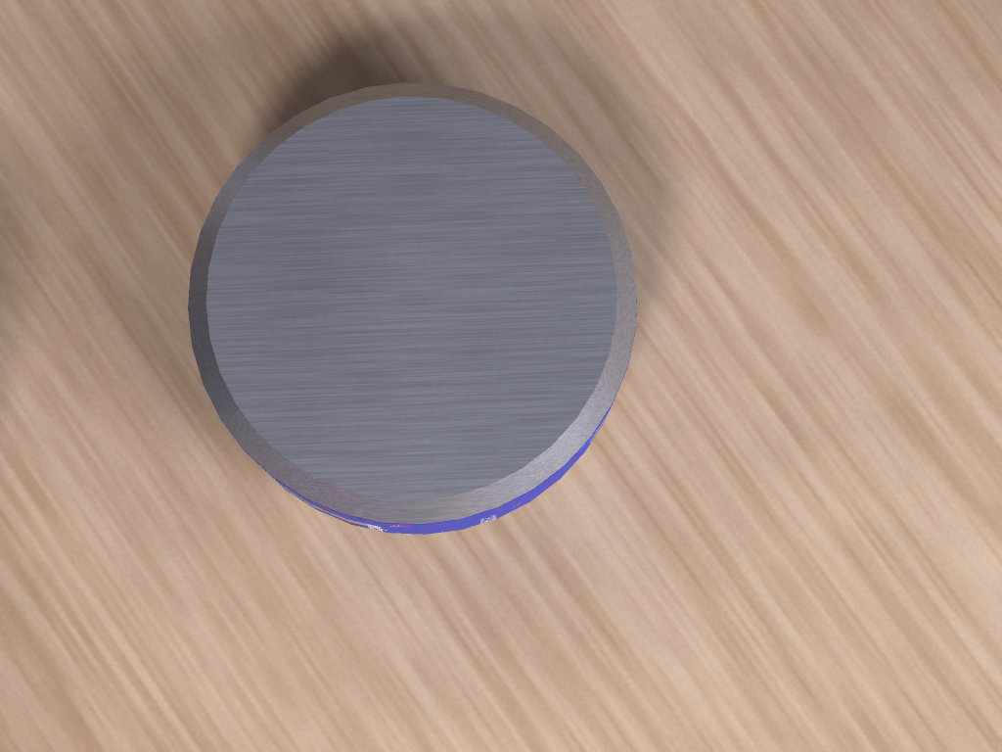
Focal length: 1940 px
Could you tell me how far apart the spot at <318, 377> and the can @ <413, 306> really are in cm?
2.2 centimetres

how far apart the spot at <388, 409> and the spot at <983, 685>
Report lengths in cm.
13.3 centimetres

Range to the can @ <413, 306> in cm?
36.3 centimetres

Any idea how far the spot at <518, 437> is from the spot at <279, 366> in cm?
4.6 centimetres

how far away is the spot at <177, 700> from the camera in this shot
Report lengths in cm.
38.6 centimetres

